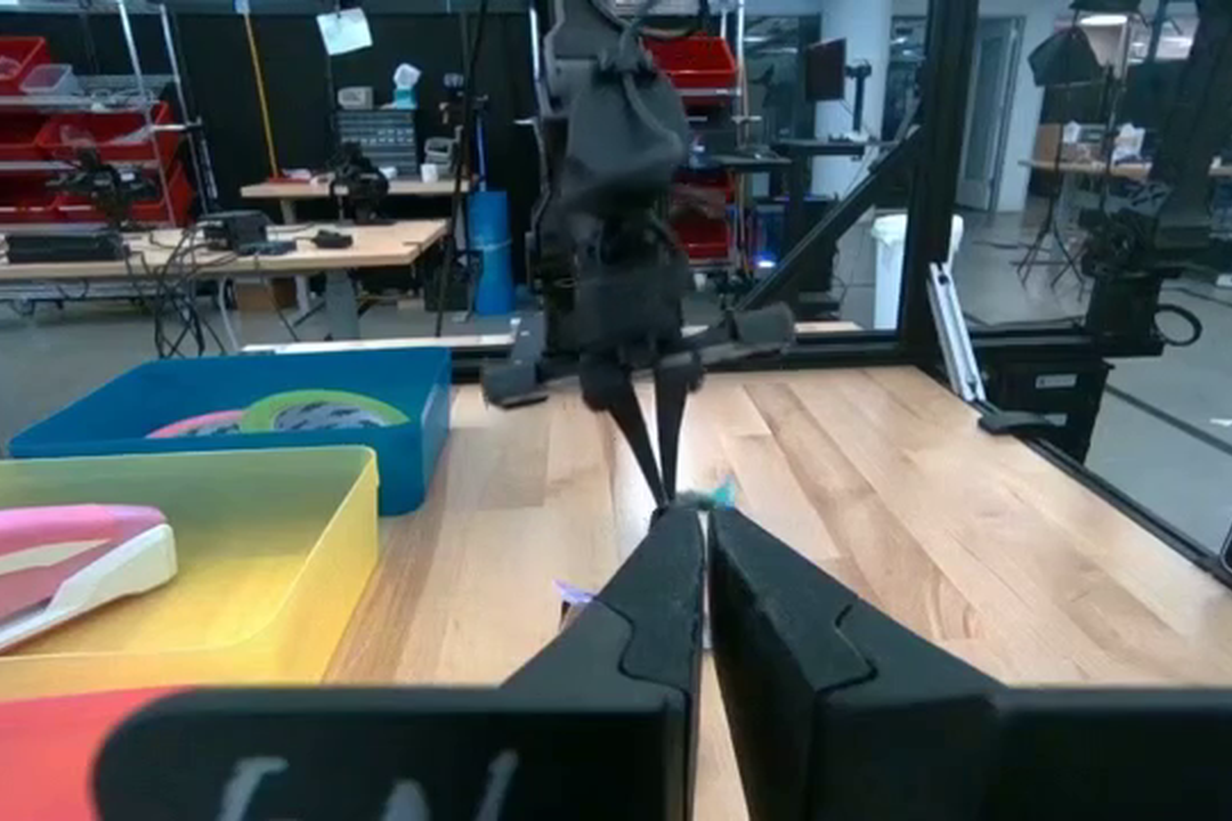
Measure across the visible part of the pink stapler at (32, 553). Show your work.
Real size: about 6.2 cm
Opposite edges: (27, 509), (43, 631)
Apparent size = sqrt((43 - 27)^2 + (631 - 509)^2) = 123 px
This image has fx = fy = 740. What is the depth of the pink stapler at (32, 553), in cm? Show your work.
Distance from the camera = focal length * real size / apparent size = 740 * 6.2 / 123 = 37.3 cm
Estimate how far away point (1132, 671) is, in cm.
34.2
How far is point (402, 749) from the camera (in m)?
0.03
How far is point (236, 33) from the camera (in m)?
3.60
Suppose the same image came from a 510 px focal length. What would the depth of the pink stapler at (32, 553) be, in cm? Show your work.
Distance from the camera = focal length * real size / apparent size = 510 * 6.2 / 123 = 25.7 cm
